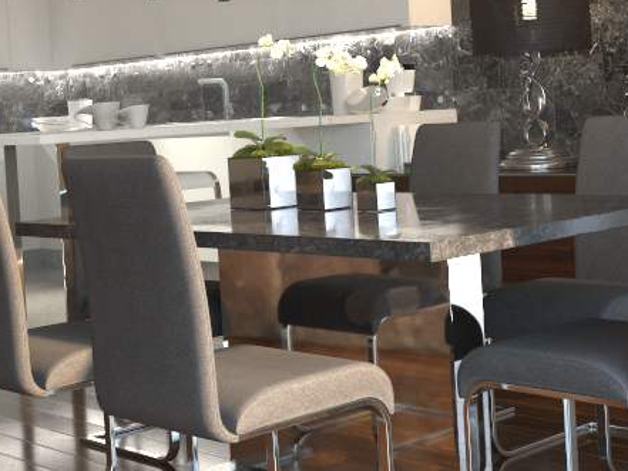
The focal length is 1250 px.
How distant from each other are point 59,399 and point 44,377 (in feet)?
6.09

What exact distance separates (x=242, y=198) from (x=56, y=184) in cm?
555

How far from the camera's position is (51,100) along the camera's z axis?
9829mm

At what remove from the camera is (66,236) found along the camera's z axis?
3.44 meters

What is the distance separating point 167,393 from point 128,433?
177cm

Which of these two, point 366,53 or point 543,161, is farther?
point 366,53

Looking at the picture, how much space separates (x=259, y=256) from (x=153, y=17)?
5.21 m

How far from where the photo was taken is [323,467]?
11.4 feet

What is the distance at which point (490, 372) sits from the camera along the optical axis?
280 centimetres

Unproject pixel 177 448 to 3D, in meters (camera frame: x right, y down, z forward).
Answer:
(-0.41, 0.63, 3.78)

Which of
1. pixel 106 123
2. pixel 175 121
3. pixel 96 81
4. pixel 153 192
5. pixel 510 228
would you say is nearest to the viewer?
pixel 153 192

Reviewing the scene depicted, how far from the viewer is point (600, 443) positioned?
3362 mm

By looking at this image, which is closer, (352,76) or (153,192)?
(153,192)

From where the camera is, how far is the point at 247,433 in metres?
2.49

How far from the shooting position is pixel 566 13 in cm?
595

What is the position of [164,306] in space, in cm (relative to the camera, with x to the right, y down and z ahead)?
(-29, 14, 247)

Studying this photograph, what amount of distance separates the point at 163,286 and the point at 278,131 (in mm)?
4706

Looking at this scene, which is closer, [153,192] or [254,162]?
[153,192]

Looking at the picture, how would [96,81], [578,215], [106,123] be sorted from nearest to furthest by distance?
[578,215]
[106,123]
[96,81]

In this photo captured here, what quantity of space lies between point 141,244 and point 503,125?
4606 millimetres

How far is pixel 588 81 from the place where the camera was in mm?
6393

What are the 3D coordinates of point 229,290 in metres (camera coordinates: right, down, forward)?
(-0.25, 0.16, 3.68)

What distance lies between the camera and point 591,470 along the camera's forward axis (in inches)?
138
